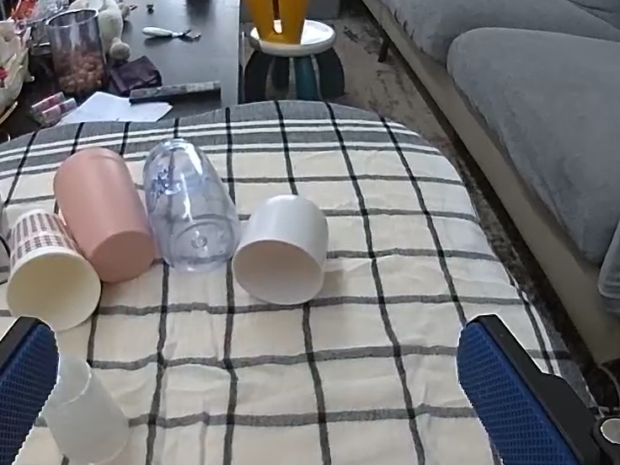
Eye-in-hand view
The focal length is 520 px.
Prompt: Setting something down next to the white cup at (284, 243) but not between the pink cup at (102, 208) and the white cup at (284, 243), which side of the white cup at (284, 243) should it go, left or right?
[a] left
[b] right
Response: b

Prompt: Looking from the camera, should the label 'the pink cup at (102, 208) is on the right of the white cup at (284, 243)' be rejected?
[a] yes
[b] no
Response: a

